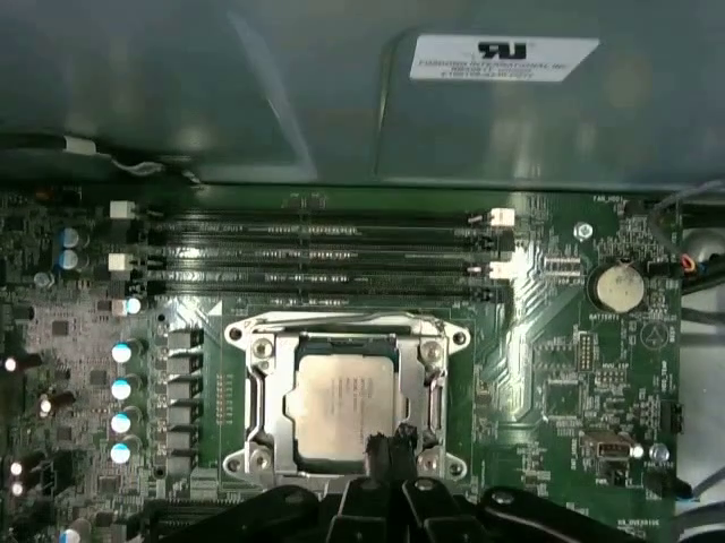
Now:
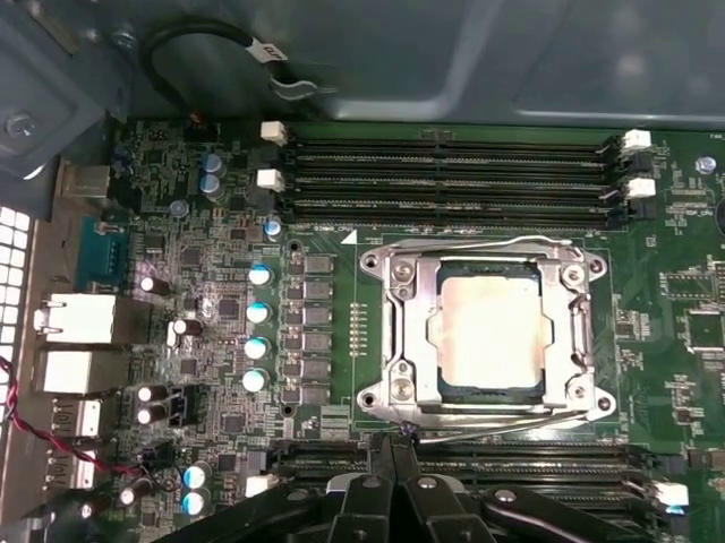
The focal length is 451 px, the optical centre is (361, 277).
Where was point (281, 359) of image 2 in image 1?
[152, 426]
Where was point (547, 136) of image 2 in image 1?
[420, 201]
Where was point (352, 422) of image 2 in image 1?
[220, 484]
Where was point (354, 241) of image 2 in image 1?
[219, 312]
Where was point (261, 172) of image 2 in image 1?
[110, 256]
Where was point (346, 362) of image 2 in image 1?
[213, 429]
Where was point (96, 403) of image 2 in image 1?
out of view
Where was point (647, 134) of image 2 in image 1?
[512, 210]
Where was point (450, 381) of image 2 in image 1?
[305, 453]
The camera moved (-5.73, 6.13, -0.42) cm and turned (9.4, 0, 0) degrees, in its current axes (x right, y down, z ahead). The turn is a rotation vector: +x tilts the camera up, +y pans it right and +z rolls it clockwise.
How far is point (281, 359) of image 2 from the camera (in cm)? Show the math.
Match in image 1: (152, 426)
Lens distortion: small
Without the rotation = (152, 426) rotated by (-9.4, 0, 0) degrees = (137, 514)
Parallax in y = 514 - 359 = 155 px
Pixels from centre = 514 - 277 = 237 px
Depth = (focal length * move down - pixels from centre * move ahead) / parallax = (451 * 6.13 - 237 * (-0.42)) / 155 = (2764.63 - (-99.54)) / 155 = 2864.17 / 155 = 18.5 cm
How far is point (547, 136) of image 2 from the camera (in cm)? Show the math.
Match in image 1: (420, 201)
Lens distortion: small
Without the rotation = (420, 201) rotated by (-9.4, 0, 0) degrees = (419, 276)
Parallax in y = 276 - 136 = 140 px
Pixels from centre = 276 - 277 = -1 px
Depth = (focal length * move down - pixels from centre * move ahead) / parallax = (451 * 6.13 - (-1) * (-0.42)) / 140 = (2764.63 - 0.42) / 140 = 2764.21 / 140 = 19.7 cm
